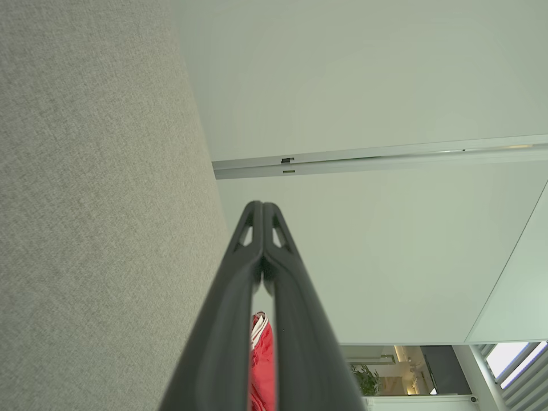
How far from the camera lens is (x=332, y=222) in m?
0.849

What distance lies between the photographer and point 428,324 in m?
1.129

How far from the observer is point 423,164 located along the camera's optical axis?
0.728m

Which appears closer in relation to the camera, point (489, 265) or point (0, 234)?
point (0, 234)

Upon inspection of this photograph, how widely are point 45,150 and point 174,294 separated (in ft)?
0.601

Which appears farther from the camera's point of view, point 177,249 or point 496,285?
point 496,285

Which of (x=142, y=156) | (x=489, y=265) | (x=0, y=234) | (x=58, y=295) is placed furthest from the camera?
(x=489, y=265)

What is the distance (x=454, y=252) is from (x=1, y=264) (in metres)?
1.046

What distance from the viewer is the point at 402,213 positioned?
2.692ft

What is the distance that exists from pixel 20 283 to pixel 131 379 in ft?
0.411

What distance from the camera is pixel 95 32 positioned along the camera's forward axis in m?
0.174

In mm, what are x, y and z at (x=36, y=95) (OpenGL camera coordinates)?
(-125, 58, -132)

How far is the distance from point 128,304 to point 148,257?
4.1cm

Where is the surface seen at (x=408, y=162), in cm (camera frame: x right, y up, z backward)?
(33.7, 10.8, -72.7)

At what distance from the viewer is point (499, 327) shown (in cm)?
113.9

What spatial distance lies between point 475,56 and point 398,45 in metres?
0.159

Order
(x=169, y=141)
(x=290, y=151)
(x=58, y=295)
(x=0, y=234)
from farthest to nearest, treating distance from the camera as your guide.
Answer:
1. (x=290, y=151)
2. (x=169, y=141)
3. (x=58, y=295)
4. (x=0, y=234)

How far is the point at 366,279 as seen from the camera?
0.986 meters

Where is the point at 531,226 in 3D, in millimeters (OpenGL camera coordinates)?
(751, -61, -846)

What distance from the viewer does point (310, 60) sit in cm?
58.5

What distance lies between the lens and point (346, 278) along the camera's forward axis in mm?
981

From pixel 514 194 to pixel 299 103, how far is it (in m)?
0.632

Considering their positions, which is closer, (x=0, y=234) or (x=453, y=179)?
(x=0, y=234)
